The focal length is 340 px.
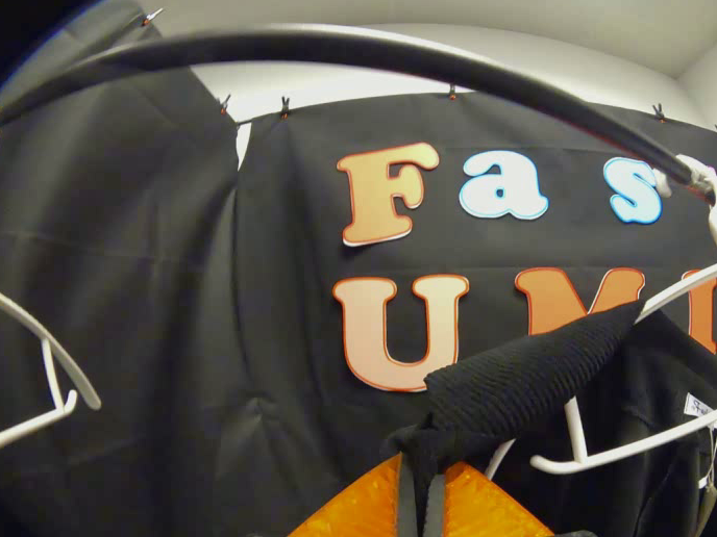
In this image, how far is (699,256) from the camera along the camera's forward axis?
54.5 centimetres

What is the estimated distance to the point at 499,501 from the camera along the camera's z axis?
8.3cm

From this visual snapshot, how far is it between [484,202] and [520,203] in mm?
97

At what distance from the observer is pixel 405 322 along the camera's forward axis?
755mm

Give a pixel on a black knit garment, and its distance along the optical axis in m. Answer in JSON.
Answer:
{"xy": [525, 381], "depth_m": 0.116}

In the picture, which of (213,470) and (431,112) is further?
(431,112)

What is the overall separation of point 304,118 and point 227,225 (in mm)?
511

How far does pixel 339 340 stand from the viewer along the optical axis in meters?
0.811

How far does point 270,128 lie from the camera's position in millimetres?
1095

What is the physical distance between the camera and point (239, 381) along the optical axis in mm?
812

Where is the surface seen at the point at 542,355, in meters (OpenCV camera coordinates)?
(0.079, 0.042, 0.124)

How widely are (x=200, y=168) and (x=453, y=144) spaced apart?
735 mm

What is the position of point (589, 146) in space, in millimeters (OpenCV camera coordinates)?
(693, -469, 802)

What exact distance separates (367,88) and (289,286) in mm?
895

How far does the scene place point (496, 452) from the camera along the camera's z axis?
0.402 feet

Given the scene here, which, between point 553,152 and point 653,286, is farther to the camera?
point 553,152

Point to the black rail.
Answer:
(338,48)

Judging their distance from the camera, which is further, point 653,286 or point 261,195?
point 261,195

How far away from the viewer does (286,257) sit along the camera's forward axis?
3.030ft
